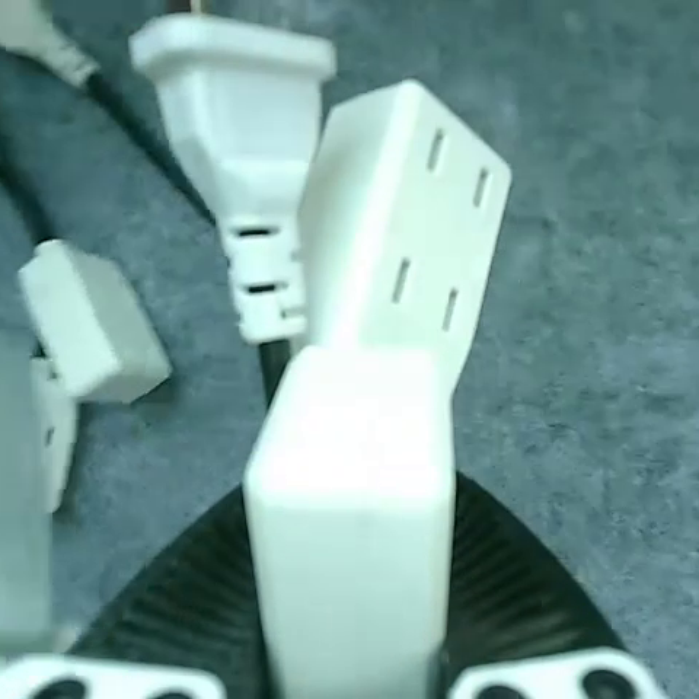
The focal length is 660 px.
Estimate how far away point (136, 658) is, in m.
0.075
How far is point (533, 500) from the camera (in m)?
0.209
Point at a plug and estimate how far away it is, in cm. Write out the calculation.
Pixel: (98, 338)
Edges: (50, 242), (129, 401)
Apparent span = √((129 - 50)² + (401 - 242)²) = 178 px
True span ≈ 5.9 cm
Distance = focal length × true span / apparent span = 660 × 5.9 / 178 = 21.9 cm
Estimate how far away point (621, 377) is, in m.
0.199
